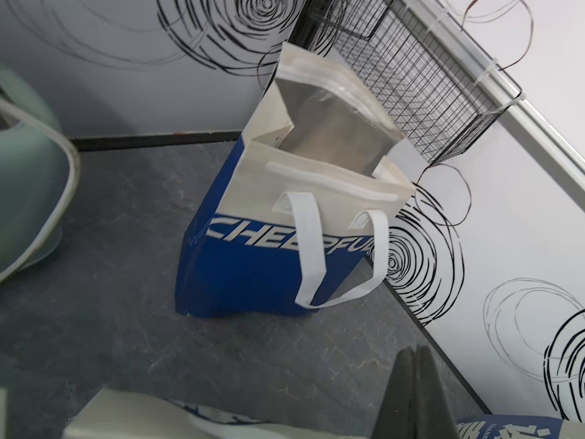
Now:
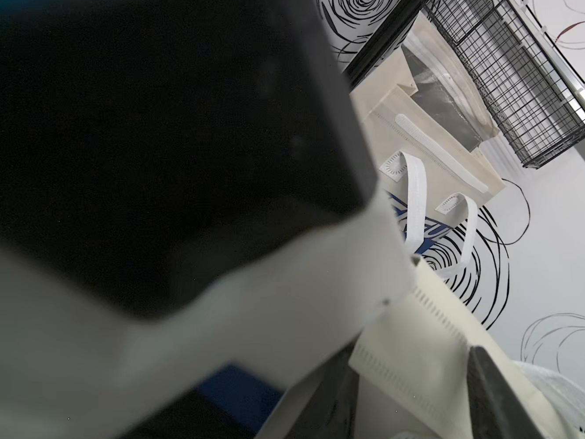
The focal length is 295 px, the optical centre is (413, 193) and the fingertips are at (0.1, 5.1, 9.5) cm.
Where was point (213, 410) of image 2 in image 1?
out of view
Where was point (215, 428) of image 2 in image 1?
out of view
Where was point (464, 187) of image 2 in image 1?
[369, 203]
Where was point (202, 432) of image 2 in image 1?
out of view
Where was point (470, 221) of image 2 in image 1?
[378, 235]
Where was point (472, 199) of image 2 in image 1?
[381, 211]
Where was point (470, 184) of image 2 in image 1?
[375, 198]
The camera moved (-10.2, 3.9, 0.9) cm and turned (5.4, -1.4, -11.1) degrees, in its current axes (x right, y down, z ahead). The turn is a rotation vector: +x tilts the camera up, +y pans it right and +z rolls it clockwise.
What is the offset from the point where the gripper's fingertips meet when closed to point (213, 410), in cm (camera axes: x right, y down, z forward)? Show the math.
In image 1: out of view, so can't triangulate
Depth by eye ≈ 8.4 cm
Right of the camera ≈ -5.7 cm
Down from the camera ≈ 5.8 cm
From the fingertips = (right, down, depth) - fingertips = (-5.7, 5.8, 8.4) - (0.1, 5.1, 9.5) = (-5.8, 0.7, -1.1) cm
If I closed now, would that point be between the fingertips? no
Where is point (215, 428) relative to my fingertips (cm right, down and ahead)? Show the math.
In image 1: out of view, so can't triangulate
Depth by eye ≈ 8.1 cm
Right of the camera ≈ -5.5 cm
Down from the camera ≈ 6.1 cm
From the fingertips = (right, down, depth) - fingertips = (-5.5, 6.1, 8.1) - (0.1, 5.1, 9.5) = (-5.6, 1.0, -1.4) cm
If I closed now, would that point be between the fingertips? no
